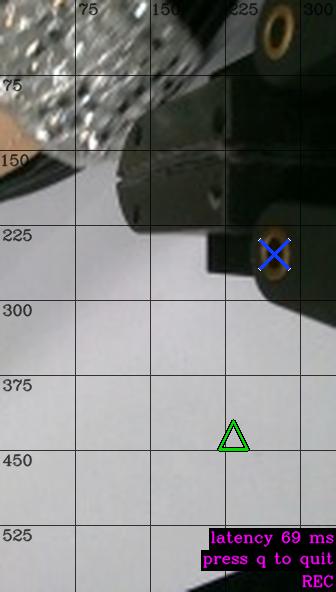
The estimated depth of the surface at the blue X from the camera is 73 mm.
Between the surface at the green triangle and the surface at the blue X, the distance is 90 mm.
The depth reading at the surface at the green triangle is 155 mm.
